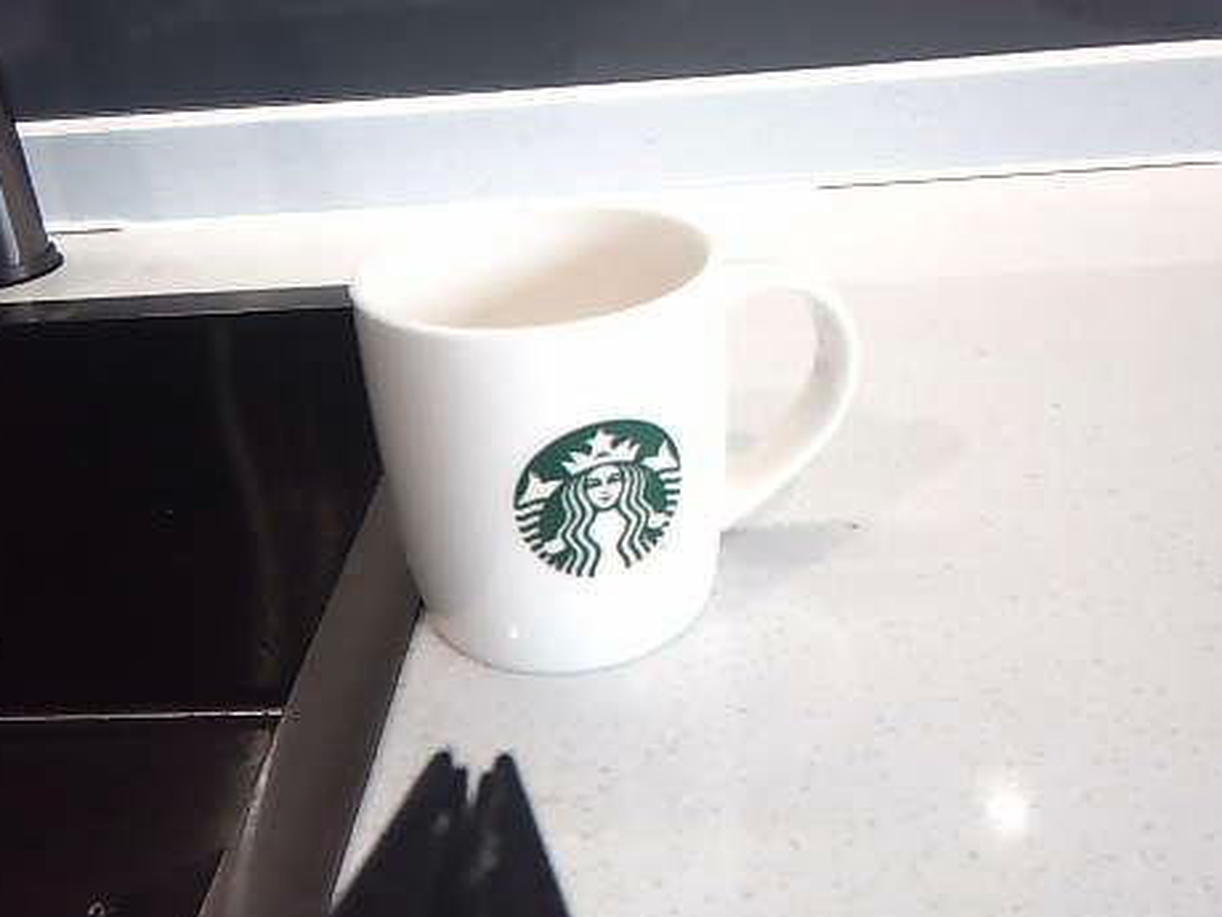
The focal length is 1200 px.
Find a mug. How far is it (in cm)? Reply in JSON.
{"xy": [543, 346], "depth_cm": 24.1}
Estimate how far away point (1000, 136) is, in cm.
58.1
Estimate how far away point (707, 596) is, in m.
0.30
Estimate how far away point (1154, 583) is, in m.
0.29
